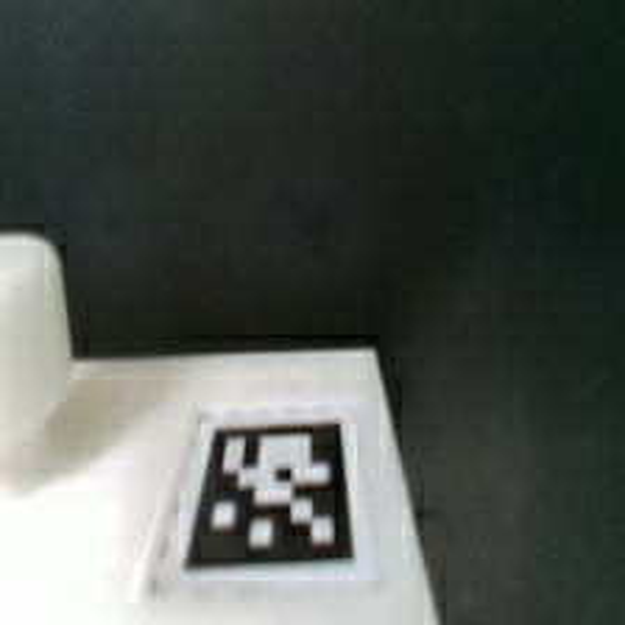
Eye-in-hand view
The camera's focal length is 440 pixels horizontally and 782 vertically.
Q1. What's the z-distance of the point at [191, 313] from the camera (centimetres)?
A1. The point at [191, 313] is at a depth of 9.9 centimetres.

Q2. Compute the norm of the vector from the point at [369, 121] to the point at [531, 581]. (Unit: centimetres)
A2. The direct distance between the point at [369, 121] and the point at [531, 581] works out to 7.5 centimetres.

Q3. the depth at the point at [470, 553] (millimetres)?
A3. From where the picture was taken, the point at [470, 553] is about 108 millimetres away.

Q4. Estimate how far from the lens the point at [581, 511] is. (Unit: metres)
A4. In camera coordinates, the point at [581, 511] has a depth of 0.106 metres.

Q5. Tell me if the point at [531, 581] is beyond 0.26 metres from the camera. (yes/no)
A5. No.

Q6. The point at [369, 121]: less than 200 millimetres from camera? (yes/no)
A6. Yes.

